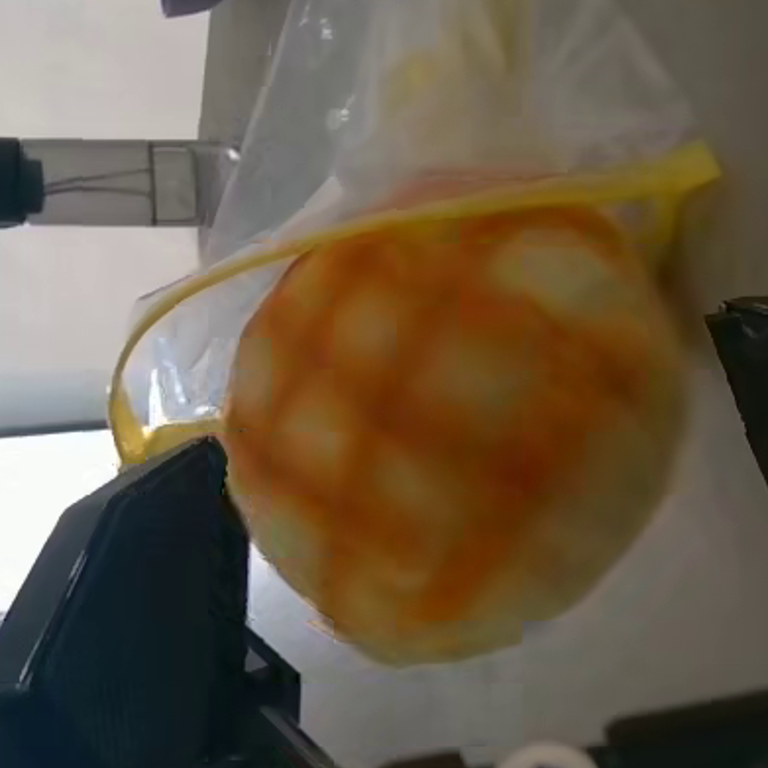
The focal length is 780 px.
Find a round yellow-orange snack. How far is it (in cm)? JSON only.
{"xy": [450, 417], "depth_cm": 8.8}
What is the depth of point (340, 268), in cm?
10.0
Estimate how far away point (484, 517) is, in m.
0.090
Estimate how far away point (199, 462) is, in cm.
9.6
